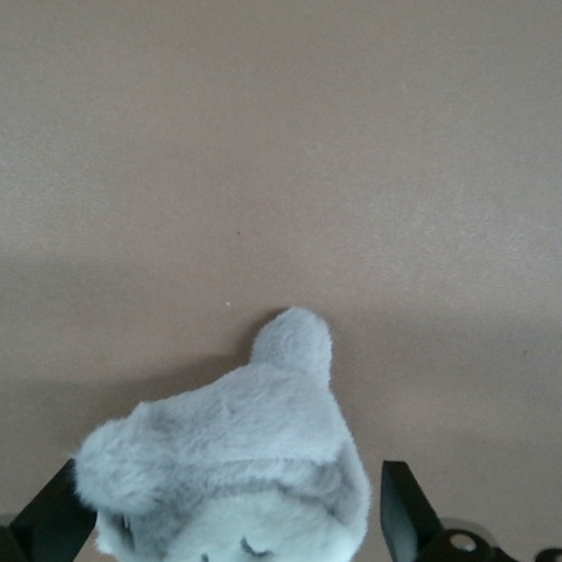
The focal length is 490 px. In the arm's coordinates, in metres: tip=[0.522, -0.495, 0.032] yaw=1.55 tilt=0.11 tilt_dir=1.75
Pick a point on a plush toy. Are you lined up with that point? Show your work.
Plush toy: pixel (227, 490)
Spot straight below the gripper: (238, 488)
Gap right in the picture ≈ -0.003 m
Gap up in the picture ≈ 0.014 m
Picture right, in the arm's axes = (cos(yaw), sin(yaw)) = (cos(1.55), sin(1.55)) = (0.021, 1.000)
Picture up, in the arm's axes = (-sin(yaw), cos(yaw)) = (-1.000, 0.021)
Move = gap right × picture right + gap up × picture up = -0.003 × (0.021, 1.000) + 0.014 × (-1.000, 0.021) = (-0.014, -0.003) m
Goal = tip + move = (0.522, -0.495) + (-0.014, -0.003) = (0.508, -0.498) m
Distance to move = √((-0.014)² + (-0.003)²) = 0.014 m
Lined up (within 0.02 m)? 0.014 < 0.02, so yes
